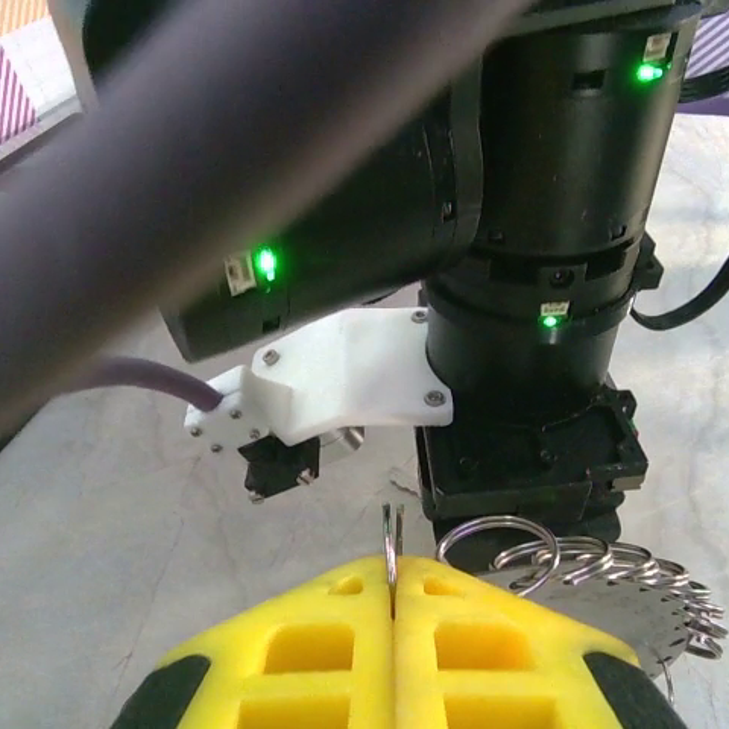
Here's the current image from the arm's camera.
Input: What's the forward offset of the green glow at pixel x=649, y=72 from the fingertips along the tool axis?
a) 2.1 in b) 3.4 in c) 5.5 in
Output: a
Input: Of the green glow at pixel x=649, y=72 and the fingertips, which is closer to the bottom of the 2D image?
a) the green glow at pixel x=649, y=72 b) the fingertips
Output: b
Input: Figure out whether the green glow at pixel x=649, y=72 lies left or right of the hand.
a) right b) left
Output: a
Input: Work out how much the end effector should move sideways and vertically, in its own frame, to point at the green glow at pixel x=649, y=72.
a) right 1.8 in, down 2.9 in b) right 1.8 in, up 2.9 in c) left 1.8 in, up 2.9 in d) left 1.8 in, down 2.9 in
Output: b
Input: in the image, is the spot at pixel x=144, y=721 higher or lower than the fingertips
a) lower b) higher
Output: a
